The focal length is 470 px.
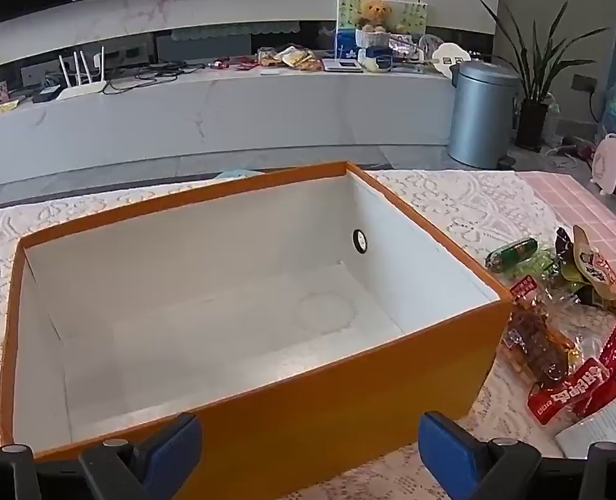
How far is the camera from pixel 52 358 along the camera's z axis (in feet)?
1.071

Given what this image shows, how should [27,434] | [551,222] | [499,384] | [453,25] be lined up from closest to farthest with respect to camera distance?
[27,434], [499,384], [551,222], [453,25]

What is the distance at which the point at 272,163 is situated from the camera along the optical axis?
68.32 inches

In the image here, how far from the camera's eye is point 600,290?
0.384m

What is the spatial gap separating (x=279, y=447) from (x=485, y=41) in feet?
7.173

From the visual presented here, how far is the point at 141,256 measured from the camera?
37.7cm

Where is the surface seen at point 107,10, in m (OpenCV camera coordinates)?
(-0.813, -1.014, 1.620)

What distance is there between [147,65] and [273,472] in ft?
6.321

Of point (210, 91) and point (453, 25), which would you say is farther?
point (453, 25)

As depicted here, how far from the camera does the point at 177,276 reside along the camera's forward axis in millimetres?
406

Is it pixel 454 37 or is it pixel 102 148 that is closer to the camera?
pixel 102 148

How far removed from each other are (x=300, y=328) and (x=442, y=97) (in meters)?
1.639

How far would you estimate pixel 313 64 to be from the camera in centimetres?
175.9

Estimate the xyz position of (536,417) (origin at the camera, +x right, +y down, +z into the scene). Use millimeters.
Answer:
(183, 128, 322)

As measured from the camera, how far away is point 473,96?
1627mm

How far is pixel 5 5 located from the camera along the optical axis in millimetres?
1418

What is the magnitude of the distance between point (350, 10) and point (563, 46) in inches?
40.69

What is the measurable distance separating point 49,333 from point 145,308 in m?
0.093

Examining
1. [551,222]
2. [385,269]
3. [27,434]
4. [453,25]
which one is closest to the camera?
[27,434]

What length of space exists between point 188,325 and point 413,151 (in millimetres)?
1616

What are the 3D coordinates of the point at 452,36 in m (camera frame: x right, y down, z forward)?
(0.647, -0.991, 1.908)

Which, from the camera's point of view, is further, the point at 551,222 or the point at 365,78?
the point at 365,78

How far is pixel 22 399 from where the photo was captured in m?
0.223
